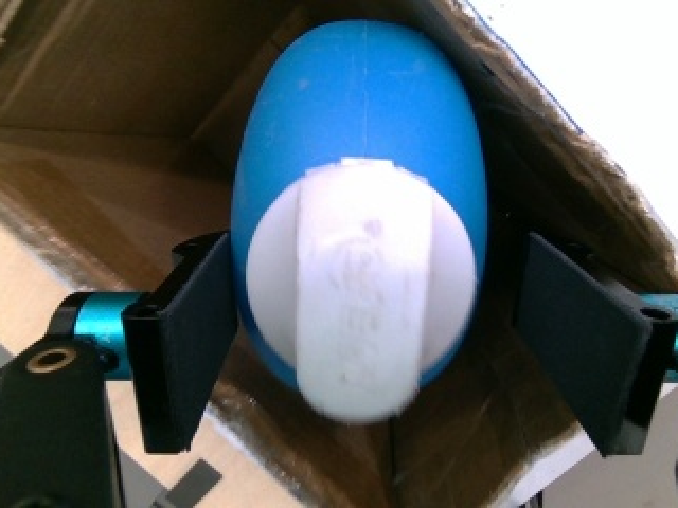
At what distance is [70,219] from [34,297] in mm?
222

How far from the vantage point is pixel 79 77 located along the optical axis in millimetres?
136

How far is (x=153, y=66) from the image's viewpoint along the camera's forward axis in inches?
6.57

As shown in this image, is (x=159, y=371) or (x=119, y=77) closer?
(x=159, y=371)

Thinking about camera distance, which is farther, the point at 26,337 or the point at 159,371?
the point at 26,337

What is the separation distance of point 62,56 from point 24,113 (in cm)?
2.0

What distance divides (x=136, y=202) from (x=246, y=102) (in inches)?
4.60

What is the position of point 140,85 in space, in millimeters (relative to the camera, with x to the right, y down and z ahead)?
(-73, -63, 170)

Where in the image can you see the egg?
[365,350]

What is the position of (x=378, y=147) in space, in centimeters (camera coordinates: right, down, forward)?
(0.7, -1.8, 7.6)

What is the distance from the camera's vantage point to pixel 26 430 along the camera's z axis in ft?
0.181

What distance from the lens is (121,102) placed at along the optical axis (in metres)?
0.168

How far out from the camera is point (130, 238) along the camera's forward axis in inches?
5.20

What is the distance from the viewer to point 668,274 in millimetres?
74

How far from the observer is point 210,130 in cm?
25.1

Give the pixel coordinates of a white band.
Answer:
(361, 191)

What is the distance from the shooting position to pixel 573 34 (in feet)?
0.746

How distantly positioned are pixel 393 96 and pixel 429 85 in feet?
0.084

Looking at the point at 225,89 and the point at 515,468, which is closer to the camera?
the point at 515,468
